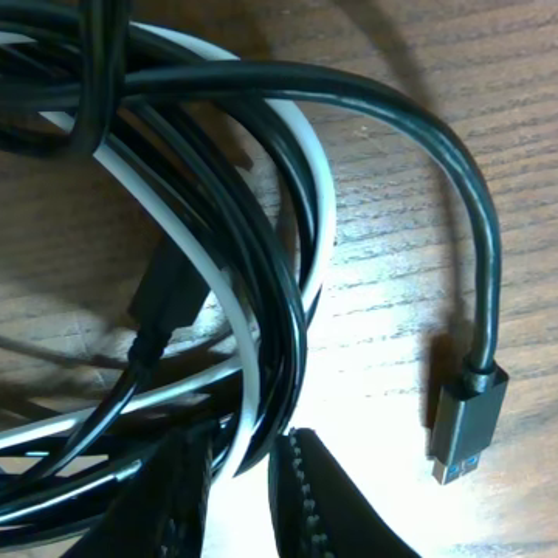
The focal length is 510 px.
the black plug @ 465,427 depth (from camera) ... 0.124 m.
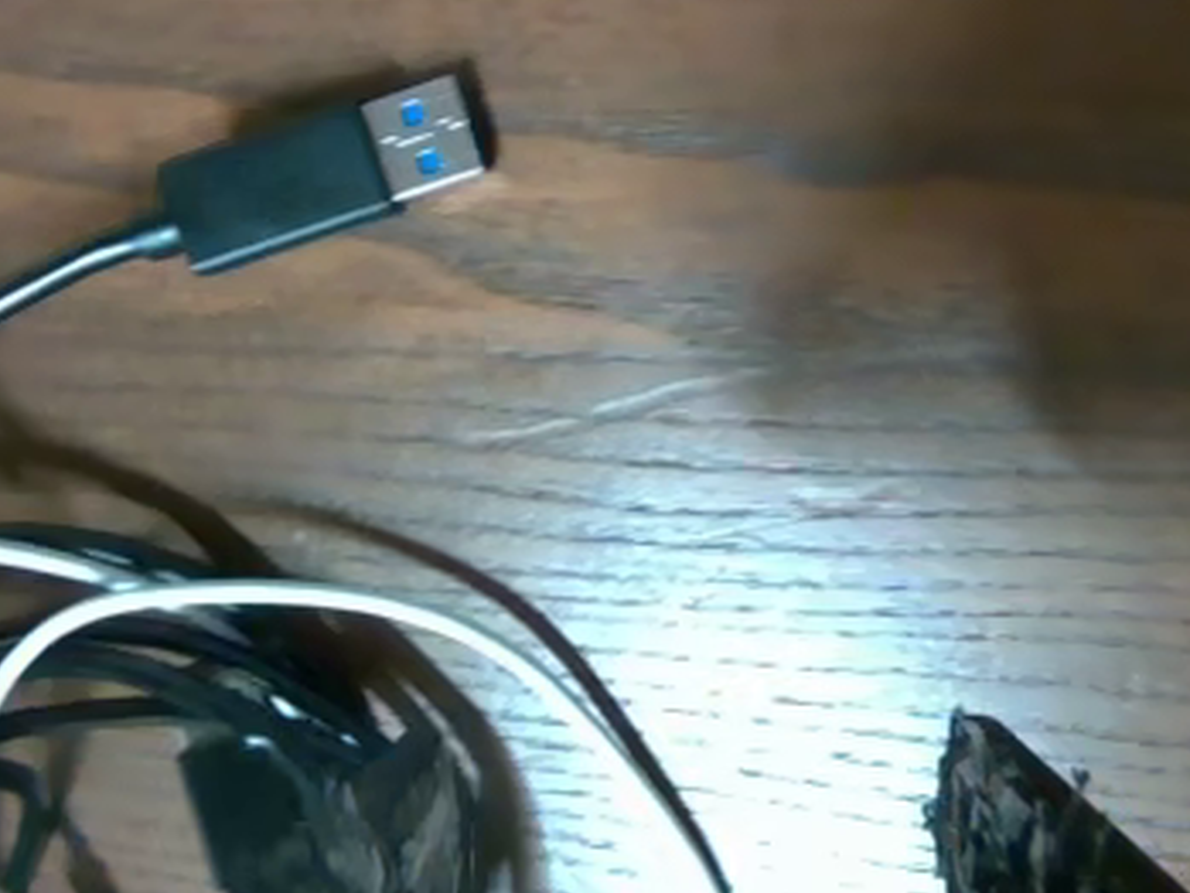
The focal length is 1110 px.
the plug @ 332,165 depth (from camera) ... 0.139 m.
